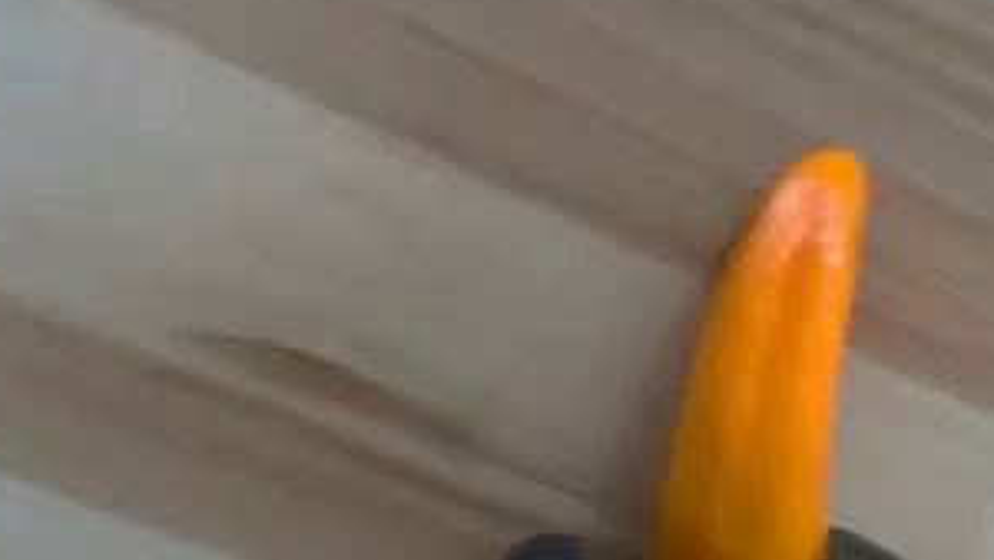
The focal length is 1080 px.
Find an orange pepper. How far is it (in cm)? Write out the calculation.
Position in the image: (740, 541)
Endpoints: (681, 424), (828, 445)
Apparent size = sqrt((828 - 681)^2 + (445 - 424)^2) = 148 px
Real size ≈ 1.3 cm
Distance from the camera = focal length * real size / apparent size = 1080 * 1.3 / 148 = 9.5 cm
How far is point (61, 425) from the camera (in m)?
0.096
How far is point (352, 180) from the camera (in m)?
0.093
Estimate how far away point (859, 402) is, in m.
0.105
